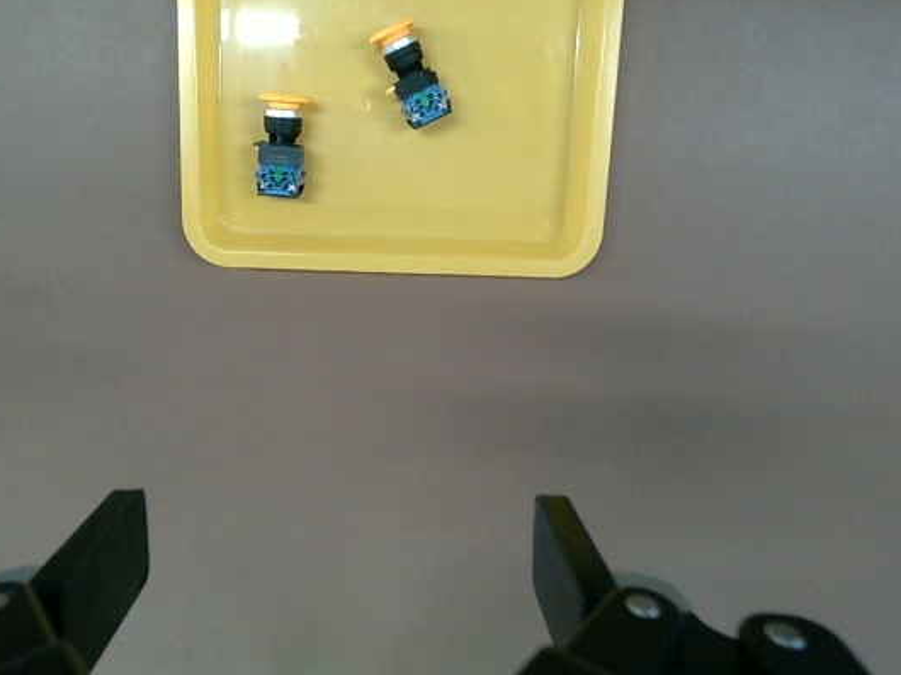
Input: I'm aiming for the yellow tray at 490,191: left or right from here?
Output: right
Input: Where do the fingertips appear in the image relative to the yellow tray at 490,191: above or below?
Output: below
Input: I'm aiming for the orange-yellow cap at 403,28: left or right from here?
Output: right
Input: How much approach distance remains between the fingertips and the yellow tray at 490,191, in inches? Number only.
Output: 15.4
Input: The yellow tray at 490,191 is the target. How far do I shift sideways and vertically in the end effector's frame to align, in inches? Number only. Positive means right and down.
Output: (3.8, -3.1)
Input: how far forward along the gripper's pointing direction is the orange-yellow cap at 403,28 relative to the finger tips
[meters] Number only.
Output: 0.356
